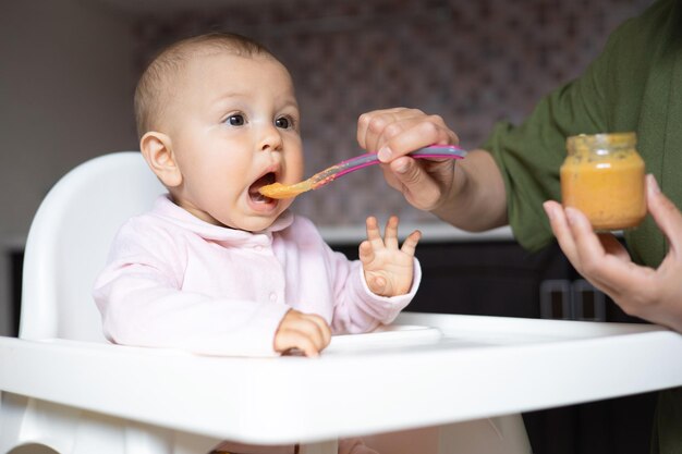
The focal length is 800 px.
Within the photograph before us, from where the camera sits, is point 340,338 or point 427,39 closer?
point 340,338

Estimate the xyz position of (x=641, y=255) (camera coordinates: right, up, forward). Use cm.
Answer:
(37, -3, 98)

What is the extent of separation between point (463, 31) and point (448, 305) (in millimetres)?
1132

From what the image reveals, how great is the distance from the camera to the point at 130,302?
2.46 feet

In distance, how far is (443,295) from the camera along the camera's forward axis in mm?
2438

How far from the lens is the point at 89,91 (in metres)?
3.21

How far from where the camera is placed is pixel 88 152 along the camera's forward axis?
3.17m

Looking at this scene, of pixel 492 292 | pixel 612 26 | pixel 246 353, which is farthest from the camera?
pixel 612 26

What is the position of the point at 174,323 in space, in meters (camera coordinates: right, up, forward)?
(-0.15, -0.09, 0.70)

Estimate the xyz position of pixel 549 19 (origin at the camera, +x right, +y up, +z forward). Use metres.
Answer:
(0.76, 0.76, 2.90)

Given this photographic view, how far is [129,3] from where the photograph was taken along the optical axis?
127 inches

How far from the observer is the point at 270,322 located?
26.1 inches

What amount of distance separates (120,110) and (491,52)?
61.6 inches

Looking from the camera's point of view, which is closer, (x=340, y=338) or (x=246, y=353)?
(x=246, y=353)

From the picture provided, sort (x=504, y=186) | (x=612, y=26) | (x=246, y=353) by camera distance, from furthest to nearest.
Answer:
1. (x=612, y=26)
2. (x=504, y=186)
3. (x=246, y=353)

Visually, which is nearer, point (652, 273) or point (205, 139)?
point (652, 273)

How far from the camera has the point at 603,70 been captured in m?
1.16

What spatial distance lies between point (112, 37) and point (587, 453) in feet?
8.04

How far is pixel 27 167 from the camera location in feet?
9.37

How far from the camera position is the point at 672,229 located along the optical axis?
67cm

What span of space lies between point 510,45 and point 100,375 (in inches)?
101

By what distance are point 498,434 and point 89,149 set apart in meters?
2.62

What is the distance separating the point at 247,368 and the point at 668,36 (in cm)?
75
